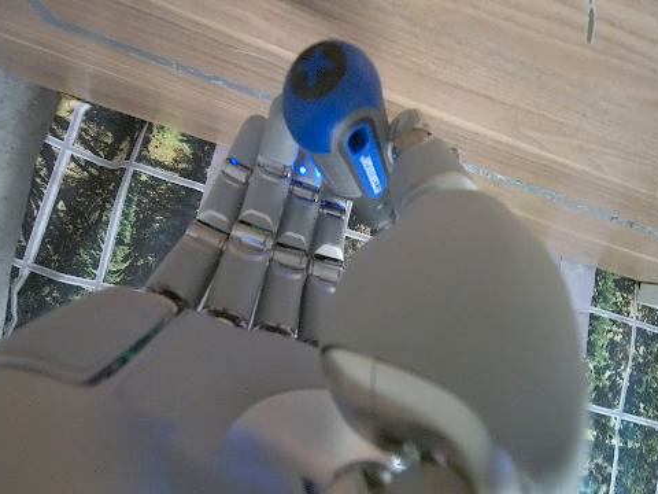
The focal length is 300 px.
* **closer: point (581, 95) or point (56, 229):** point (581, 95)
* **depth to point (551, 103) (millimeters):** 218
* **viewer distance to point (78, 92) (millimeters):** 475
* **point (177, 201) distance from lens (millimeters):** 540
* **distance camera to point (39, 290) (millimeters):** 494
* **depth of point (606, 379) (millimeters):** 707
* **direct distance point (39, 290)–point (56, 229) (millimeters):** 98
